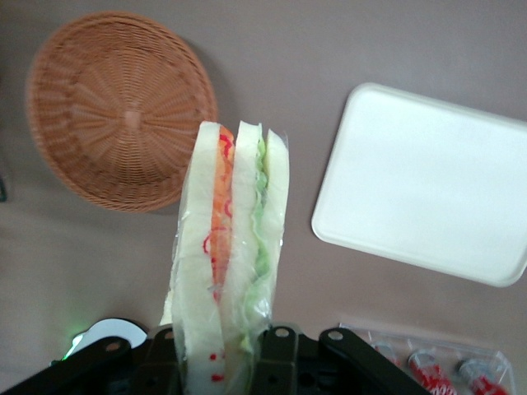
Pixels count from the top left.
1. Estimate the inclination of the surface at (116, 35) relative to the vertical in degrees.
33 deg
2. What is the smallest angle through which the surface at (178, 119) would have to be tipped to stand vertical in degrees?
89 deg
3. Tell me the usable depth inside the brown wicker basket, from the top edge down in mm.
44 mm
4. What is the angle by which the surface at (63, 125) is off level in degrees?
49 deg
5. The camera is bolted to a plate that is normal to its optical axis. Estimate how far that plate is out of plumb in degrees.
75 deg
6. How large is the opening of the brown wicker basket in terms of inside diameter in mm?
267 mm
